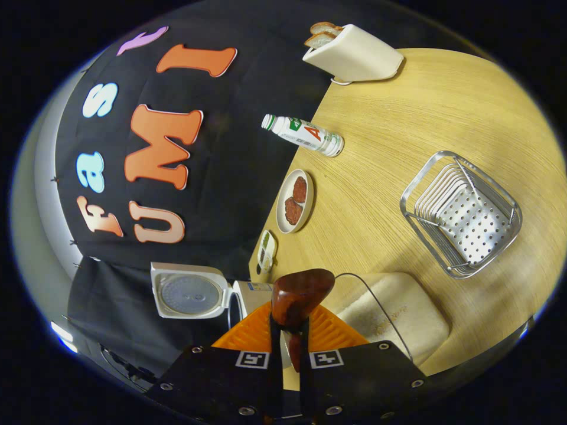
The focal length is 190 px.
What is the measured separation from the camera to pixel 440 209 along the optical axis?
0.17 m

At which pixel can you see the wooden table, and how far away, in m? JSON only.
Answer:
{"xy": [428, 113], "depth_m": 0.186}

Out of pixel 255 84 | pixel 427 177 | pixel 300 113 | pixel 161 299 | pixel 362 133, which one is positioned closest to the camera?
pixel 427 177

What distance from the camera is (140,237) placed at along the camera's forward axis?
0.76m

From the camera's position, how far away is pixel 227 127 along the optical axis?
61.4 centimetres

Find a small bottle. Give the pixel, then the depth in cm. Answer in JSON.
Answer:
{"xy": [303, 134], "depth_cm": 35.7}

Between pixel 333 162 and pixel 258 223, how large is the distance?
23.44 inches

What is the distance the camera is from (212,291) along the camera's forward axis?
46.9 centimetres

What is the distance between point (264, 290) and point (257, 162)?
541mm

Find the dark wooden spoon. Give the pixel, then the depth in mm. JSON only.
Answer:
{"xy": [301, 293], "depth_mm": 82}

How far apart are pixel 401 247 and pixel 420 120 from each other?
8.84 inches

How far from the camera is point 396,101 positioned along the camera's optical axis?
247 mm

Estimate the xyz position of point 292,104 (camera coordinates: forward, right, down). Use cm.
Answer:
(59.6, 3.2, -45.5)

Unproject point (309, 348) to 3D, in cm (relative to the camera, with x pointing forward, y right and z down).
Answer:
(7.0, 1.2, 7.6)

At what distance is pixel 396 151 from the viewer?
0.837ft

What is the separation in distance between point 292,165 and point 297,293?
0.65 m

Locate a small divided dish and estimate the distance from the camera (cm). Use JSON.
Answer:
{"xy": [266, 251], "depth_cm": 71.6}

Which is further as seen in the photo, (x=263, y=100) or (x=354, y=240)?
(x=263, y=100)

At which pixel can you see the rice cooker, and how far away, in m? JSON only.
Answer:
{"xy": [196, 292], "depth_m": 0.450}

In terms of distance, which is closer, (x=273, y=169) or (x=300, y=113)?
(x=300, y=113)

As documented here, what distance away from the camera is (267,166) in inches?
29.45

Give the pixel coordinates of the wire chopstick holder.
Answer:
(462, 215)

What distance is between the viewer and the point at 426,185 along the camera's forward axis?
0.20m
